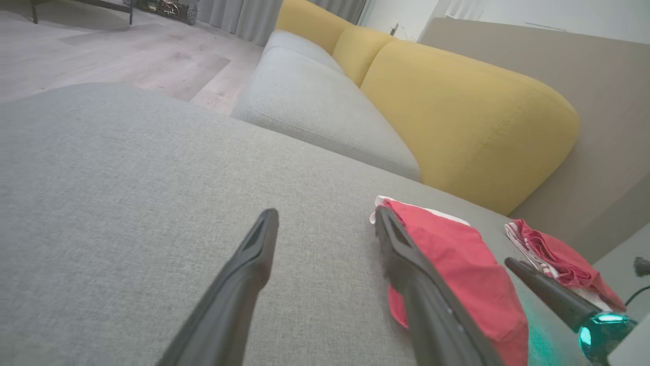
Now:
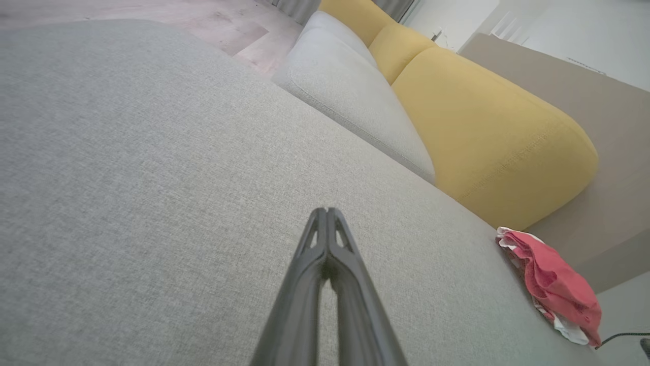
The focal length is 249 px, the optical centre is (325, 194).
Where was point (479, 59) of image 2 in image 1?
[439, 42]
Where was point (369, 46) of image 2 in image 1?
[332, 53]
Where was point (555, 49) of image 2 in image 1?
[511, 17]
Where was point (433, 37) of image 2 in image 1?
[392, 31]
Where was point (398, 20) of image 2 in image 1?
[355, 22]
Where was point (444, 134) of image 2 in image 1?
[420, 125]
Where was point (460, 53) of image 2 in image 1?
[420, 41]
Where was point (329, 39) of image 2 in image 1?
[288, 56]
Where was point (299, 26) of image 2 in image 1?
[261, 48]
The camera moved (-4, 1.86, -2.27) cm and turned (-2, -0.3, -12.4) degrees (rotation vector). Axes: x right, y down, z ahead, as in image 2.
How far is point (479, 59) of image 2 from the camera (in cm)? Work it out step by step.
Same point in image 1: (439, 42)
Lens distortion: small
With the camera's turn undone = (439, 42) rotated by (2, 0.3, 12.4) degrees = (475, 59)
Parallax in x = 475 - 479 = -4 px, too small to triangulate
Estimated depth: about 145.9 cm
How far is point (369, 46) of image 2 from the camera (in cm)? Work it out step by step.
Same point in image 1: (332, 53)
Lens distortion: small
With the camera's turn undone = (332, 53) rotated by (2, 0.3, 12.4) degrees = (365, 46)
Parallax in x = 365 - 369 = -4 px, too small to triangulate
Estimated depth: about 249.9 cm
